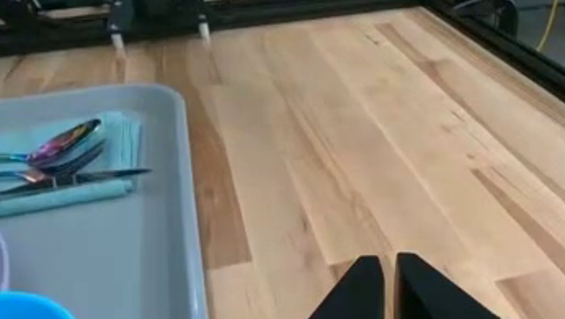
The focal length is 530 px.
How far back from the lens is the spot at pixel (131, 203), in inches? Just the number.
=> 15.7
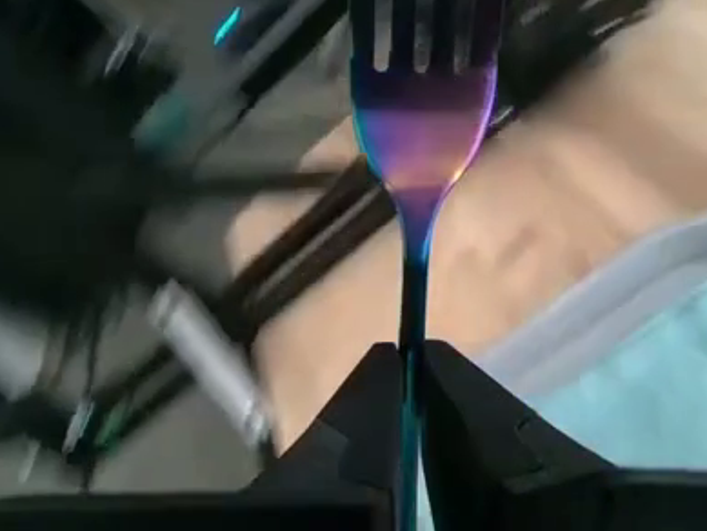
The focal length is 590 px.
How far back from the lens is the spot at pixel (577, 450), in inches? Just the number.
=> 2.6
